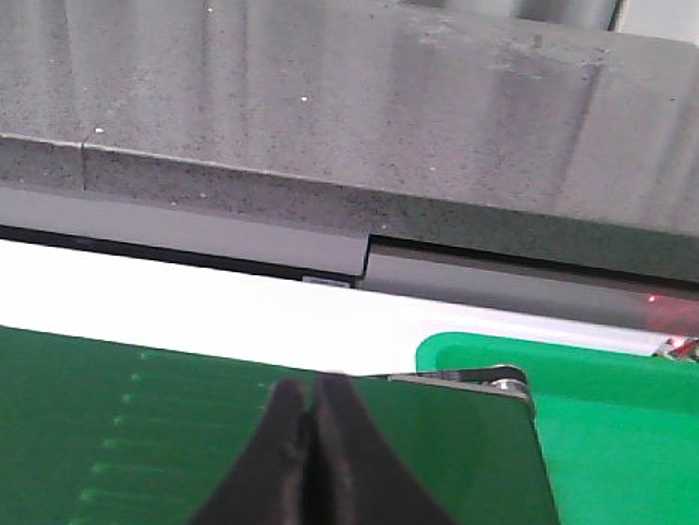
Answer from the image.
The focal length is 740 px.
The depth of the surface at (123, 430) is 34 cm.
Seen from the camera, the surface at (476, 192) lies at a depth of 56 cm.
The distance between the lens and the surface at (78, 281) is 55 cm.
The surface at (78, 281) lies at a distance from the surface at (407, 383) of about 28 cm.
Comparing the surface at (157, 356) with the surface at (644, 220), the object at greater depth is the surface at (644, 220).
